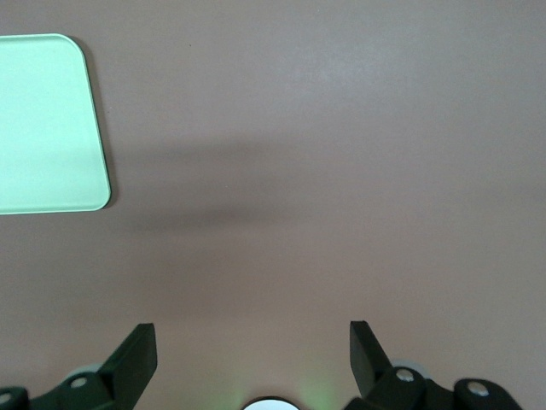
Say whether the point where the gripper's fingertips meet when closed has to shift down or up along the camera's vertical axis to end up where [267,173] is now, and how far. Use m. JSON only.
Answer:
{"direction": "up", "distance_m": 0.112}

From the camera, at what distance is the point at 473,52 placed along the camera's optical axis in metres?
0.474

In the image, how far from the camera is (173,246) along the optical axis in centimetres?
57.4

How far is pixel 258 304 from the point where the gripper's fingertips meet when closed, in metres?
0.459

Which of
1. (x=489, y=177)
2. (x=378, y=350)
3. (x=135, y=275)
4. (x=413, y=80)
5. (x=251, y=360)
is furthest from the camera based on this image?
(x=251, y=360)

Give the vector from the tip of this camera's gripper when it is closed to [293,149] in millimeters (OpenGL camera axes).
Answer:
(40, 149, -357)

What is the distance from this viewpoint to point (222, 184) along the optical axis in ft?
1.768

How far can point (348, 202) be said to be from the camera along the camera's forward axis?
54.5 cm

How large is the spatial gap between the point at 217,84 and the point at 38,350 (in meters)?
0.621

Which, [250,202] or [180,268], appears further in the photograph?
[180,268]

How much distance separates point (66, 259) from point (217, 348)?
322mm

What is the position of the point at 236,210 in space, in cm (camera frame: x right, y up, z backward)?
(-6.4, -0.7, -55.2)

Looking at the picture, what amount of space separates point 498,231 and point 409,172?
7.58 inches

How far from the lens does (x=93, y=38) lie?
47.6cm

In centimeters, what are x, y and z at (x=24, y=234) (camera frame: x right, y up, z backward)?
(-43.8, -4.9, -57.1)

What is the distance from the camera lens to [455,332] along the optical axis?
619mm

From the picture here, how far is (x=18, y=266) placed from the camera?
1.938 ft

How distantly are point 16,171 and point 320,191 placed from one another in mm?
496

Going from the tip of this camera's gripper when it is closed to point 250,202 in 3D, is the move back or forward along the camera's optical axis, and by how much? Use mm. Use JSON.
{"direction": "forward", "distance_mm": 384}

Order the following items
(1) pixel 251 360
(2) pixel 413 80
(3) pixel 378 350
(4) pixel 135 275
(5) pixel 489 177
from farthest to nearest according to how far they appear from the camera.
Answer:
(1) pixel 251 360 → (4) pixel 135 275 → (5) pixel 489 177 → (2) pixel 413 80 → (3) pixel 378 350

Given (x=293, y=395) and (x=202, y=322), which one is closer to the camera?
(x=202, y=322)

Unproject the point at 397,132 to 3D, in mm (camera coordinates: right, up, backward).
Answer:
(190, 114, -510)

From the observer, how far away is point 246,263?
0.581 m

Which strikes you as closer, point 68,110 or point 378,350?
point 378,350

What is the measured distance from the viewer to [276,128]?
0.511 metres

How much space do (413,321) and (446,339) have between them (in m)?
0.080

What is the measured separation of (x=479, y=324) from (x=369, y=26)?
0.556 meters
